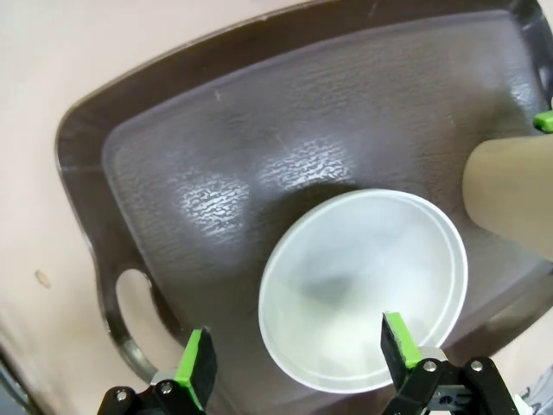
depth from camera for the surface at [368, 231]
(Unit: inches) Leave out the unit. 6.7
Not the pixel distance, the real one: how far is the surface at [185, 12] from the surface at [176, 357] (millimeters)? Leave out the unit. 224
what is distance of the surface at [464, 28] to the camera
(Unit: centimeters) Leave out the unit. 18.9
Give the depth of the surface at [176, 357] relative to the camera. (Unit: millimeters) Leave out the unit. 195
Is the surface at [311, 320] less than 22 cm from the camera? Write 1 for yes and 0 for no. 1
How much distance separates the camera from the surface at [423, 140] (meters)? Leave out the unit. 0.199
